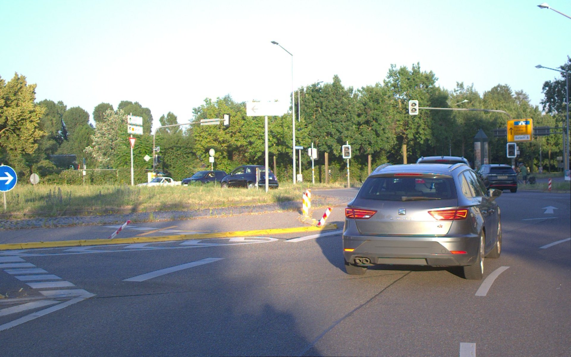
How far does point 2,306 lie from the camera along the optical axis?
10157 mm

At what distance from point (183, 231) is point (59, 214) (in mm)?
4275

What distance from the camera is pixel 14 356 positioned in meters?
7.65

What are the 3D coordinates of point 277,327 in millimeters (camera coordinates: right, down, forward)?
(-57, 1367, 9219)

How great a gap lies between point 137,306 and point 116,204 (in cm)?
1481

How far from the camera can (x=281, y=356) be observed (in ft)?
26.0

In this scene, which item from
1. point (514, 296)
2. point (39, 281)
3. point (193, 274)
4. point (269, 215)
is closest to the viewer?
point (514, 296)

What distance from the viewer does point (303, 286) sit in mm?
12175

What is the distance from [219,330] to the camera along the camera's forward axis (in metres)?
8.94

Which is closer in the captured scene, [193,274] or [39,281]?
[39,281]

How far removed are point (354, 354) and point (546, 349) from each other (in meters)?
1.57

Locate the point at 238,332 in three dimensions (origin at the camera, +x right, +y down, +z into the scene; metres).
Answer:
(-0.40, 1.37, 8.93)

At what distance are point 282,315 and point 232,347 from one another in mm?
1774

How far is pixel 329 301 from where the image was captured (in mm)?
10941

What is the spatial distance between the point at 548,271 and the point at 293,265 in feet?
11.3

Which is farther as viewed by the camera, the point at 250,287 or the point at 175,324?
the point at 250,287

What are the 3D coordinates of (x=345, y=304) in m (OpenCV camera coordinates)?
(0.64, 1.34, 10.61)

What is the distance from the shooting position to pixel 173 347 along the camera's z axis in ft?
26.7

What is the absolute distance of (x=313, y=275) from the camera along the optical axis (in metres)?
13.1

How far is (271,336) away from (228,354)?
79 centimetres

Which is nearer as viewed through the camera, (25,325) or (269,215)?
(25,325)

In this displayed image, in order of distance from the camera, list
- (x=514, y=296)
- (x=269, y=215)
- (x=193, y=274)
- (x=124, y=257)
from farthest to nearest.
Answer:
(x=269, y=215)
(x=124, y=257)
(x=193, y=274)
(x=514, y=296)

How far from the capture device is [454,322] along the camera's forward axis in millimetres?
9519
